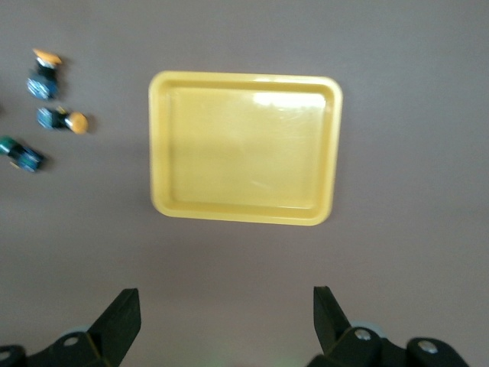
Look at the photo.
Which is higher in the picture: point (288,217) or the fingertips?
In the picture, point (288,217) appears higher than the fingertips.
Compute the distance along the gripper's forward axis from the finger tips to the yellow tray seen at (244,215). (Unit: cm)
Estimated 39.0 cm.
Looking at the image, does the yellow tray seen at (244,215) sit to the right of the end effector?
Yes
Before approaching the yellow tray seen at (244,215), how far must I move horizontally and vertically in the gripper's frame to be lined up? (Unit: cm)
It's 1.2 cm to the right and 4.4 cm down.
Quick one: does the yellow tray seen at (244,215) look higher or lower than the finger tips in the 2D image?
The yellow tray seen at (244,215) is higher in the 2D image.
